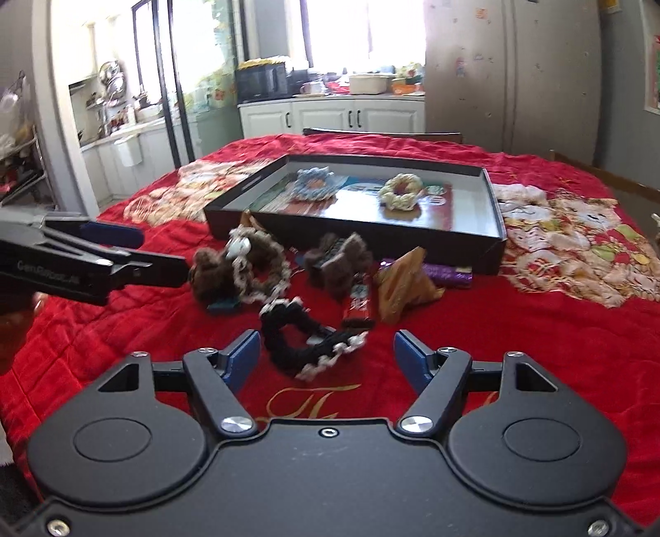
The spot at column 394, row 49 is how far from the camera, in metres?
1.824 metres
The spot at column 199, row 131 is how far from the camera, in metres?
1.929 metres
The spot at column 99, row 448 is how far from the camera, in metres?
0.038 metres
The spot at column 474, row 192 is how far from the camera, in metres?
0.389 metres
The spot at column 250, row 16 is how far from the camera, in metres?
1.889 metres
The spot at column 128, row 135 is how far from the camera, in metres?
2.417 metres
